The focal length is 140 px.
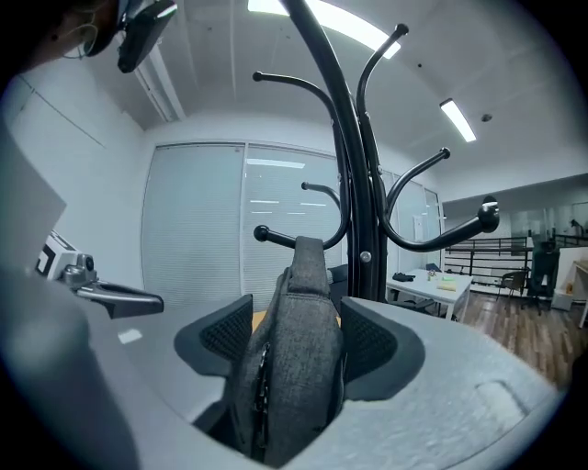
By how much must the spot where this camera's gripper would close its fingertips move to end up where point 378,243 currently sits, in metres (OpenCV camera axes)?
(0.098, -0.038, 0.031)

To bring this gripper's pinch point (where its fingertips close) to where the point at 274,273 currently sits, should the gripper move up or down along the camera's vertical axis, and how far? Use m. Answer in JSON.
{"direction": "down", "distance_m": 0.365}

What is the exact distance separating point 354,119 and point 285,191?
1.273 metres

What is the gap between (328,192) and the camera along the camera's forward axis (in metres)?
0.250

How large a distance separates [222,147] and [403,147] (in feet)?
9.892

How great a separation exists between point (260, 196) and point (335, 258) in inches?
40.14

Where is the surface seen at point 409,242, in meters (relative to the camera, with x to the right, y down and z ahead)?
(0.119, 0.013, 0.118)

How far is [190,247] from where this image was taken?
3.616ft

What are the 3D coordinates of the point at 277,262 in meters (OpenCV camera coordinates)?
(-0.155, 0.312, 1.312)

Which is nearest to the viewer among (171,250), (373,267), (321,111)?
(373,267)

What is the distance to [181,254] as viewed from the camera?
107.2 centimetres

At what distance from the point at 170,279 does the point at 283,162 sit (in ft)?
5.364

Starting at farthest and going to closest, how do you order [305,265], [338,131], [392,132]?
[392,132], [338,131], [305,265]

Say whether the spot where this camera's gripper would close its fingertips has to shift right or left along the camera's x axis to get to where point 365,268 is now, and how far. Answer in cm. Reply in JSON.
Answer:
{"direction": "right", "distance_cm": 8.3}

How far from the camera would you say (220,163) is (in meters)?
1.219

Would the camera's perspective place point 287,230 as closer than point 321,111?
Yes

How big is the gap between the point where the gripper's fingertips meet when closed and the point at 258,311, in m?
1.394

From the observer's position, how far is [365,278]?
0.448ft

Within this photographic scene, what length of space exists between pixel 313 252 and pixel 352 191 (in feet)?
0.279

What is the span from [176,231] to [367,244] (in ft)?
4.934

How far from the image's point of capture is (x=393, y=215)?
1.770 meters

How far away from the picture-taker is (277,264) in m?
1.311

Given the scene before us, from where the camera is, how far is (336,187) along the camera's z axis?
1.534 meters

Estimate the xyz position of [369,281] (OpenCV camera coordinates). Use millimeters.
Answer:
(82, 56, 135)

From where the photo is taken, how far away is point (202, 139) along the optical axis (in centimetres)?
115.1

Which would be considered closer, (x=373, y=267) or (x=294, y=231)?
(x=373, y=267)
